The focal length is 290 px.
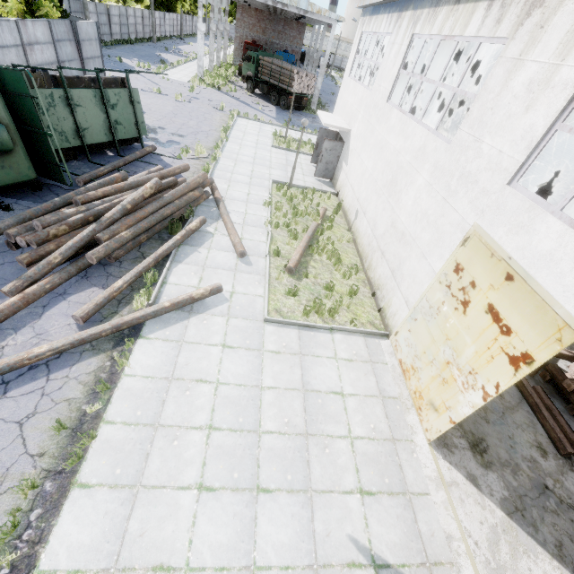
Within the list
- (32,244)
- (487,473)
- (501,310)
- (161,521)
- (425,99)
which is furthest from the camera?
(425,99)

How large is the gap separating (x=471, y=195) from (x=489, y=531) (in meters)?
6.64

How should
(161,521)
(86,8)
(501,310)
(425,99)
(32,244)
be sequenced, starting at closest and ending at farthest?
(161,521) → (501,310) → (32,244) → (425,99) → (86,8)

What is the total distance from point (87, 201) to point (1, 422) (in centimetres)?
647

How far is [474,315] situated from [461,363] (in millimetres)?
1017

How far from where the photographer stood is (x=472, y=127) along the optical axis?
6496mm

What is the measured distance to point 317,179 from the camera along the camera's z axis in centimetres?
1725

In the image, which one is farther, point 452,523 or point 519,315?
point 452,523

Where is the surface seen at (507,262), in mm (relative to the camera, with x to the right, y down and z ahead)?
(3923, -439, 5113)

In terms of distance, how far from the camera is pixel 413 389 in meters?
7.14

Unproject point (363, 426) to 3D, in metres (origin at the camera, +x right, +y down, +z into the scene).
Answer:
(1.73, 3.14, 6.47)

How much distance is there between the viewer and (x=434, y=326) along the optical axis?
264 inches

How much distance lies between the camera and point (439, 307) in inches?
261

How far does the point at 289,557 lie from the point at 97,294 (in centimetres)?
712

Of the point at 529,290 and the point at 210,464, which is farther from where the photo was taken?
the point at 210,464

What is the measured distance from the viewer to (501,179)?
552 cm

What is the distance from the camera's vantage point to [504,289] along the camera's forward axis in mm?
5090

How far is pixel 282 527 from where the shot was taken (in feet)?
15.9

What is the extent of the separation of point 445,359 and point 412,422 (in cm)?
178

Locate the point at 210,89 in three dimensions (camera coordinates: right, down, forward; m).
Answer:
(-7.93, -20.45, 29.67)

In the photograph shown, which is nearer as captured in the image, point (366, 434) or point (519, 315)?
point (519, 315)

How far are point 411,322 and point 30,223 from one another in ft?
34.9

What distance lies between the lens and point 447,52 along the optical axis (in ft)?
57.7
